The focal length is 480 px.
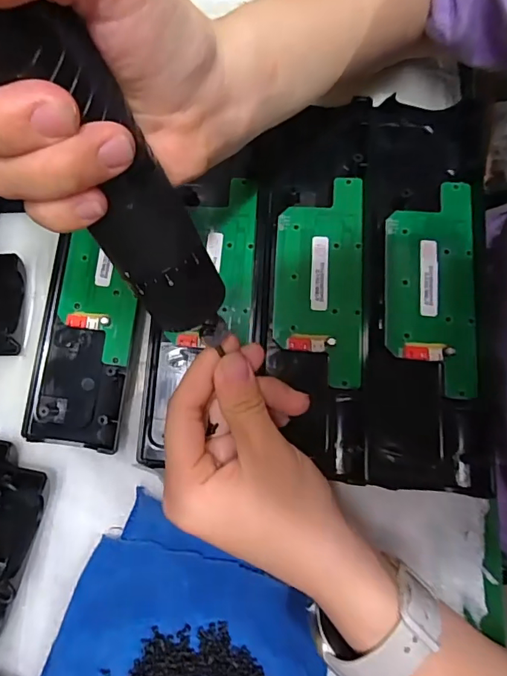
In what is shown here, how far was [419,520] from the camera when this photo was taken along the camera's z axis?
12.22 inches

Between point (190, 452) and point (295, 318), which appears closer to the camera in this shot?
point (190, 452)

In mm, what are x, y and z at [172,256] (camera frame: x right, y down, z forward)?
(-31, -30, 171)

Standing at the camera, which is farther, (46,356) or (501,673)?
(46,356)

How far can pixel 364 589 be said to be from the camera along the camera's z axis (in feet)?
0.732

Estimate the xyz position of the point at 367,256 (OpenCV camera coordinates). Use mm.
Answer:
(70, -55, 322)

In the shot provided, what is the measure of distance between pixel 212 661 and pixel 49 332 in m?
0.223

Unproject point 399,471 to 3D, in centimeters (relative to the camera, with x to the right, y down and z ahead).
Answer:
(8.2, 7.8, 30.5)

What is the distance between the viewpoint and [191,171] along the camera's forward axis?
0.179 m

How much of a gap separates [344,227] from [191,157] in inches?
6.48

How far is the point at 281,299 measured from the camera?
314 millimetres

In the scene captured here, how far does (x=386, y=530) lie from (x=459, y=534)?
0.138 ft

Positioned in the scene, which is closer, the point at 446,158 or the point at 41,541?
the point at 41,541

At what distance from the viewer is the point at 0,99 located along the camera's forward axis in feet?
0.387

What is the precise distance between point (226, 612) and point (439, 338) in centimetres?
20.7

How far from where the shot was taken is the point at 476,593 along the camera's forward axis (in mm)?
307

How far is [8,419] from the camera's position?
30.4cm

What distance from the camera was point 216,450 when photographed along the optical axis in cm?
24.1

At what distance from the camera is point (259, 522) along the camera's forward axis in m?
0.211

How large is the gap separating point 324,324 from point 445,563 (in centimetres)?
15.6

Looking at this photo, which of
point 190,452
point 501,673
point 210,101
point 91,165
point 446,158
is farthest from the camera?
point 446,158

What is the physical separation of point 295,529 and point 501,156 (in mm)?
1084

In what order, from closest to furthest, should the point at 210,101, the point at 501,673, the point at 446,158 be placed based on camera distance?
the point at 210,101
the point at 501,673
the point at 446,158
